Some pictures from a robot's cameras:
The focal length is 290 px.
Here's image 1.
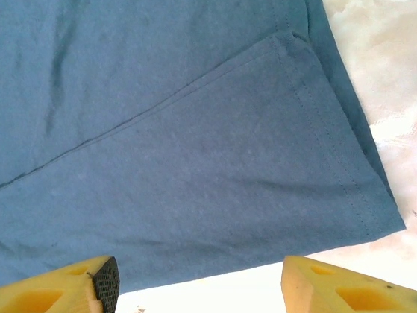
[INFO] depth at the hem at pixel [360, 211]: 168 mm
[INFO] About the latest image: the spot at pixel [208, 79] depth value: 196 mm
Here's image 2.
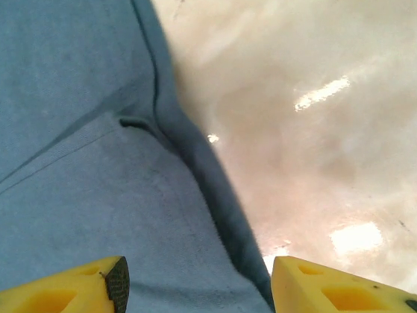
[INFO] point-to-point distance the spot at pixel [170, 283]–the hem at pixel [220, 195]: 53 mm
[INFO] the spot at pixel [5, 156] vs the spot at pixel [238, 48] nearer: the spot at pixel [238, 48]
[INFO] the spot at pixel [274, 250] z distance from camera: 134 mm
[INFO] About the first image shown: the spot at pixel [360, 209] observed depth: 168 mm
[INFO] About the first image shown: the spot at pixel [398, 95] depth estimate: 161 mm
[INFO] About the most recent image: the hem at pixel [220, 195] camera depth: 134 mm
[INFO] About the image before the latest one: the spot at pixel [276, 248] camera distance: 184 mm
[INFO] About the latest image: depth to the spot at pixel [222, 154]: 131 mm
